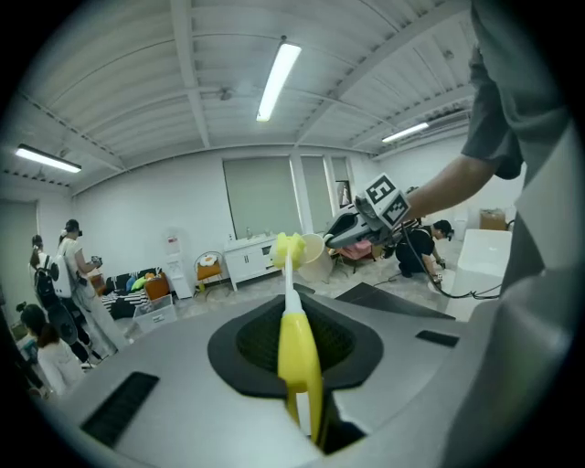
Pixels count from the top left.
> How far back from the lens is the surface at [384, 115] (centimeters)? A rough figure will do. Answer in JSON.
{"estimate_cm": 203}
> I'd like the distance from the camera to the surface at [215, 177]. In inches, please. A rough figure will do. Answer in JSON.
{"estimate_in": 95}
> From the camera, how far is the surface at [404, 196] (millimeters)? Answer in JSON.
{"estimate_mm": 203}
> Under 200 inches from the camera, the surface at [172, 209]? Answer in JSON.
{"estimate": true}
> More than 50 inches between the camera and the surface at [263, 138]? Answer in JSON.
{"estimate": true}
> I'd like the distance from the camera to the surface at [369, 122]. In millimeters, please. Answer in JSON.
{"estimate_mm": 2366}
